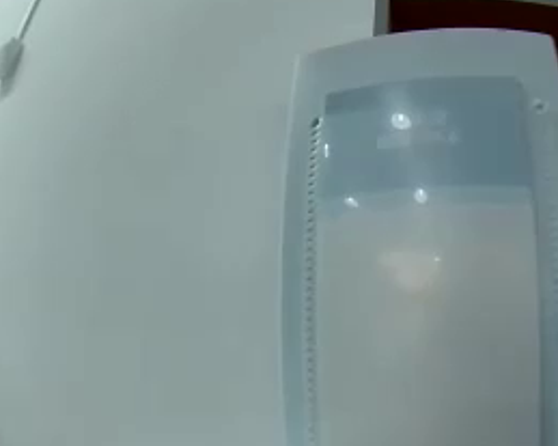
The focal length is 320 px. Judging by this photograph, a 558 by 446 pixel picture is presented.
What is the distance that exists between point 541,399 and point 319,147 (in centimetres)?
7.8

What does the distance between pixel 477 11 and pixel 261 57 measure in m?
0.306

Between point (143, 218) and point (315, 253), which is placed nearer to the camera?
point (315, 253)

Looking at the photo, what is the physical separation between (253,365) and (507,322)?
0.393 metres

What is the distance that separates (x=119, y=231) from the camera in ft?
1.754

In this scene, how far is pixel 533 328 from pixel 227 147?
46.0 centimetres

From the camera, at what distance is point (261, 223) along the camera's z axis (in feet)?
1.413

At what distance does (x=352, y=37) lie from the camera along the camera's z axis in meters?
0.438

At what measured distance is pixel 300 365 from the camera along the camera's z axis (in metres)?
0.072

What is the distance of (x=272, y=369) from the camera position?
15.32 inches

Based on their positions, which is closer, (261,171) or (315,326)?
(315,326)

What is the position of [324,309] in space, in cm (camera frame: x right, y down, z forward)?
(0.9, 1.9, 7.2)

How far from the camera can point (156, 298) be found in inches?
19.00

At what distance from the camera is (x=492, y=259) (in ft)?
0.185

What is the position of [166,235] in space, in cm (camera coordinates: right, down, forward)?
(-15.7, 1.4, 49.1)

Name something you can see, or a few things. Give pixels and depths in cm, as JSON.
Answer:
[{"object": "flat slab", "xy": [434, 384], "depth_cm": 5.5}]

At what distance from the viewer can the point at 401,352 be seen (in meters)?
0.060

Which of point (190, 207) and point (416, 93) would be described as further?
point (190, 207)
